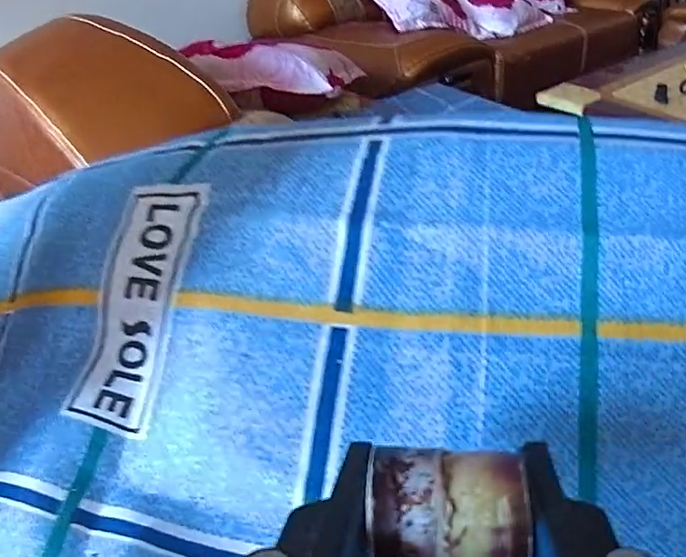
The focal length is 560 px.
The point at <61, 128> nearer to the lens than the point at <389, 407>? no
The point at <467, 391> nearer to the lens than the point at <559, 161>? yes
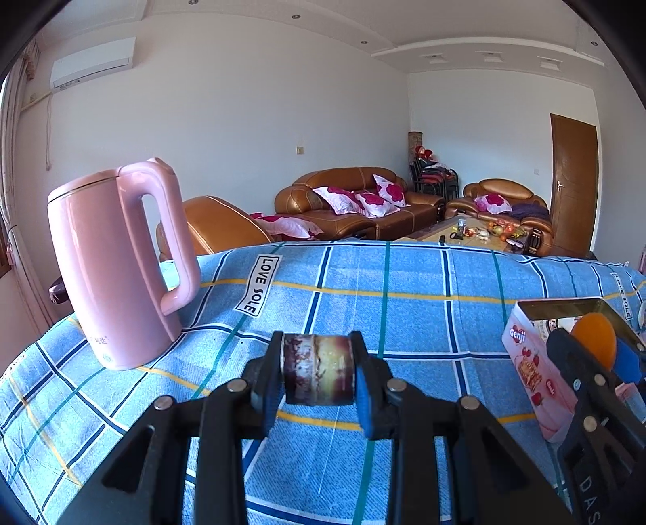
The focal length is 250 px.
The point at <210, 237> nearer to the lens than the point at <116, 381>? no
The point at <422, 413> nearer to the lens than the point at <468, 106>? yes
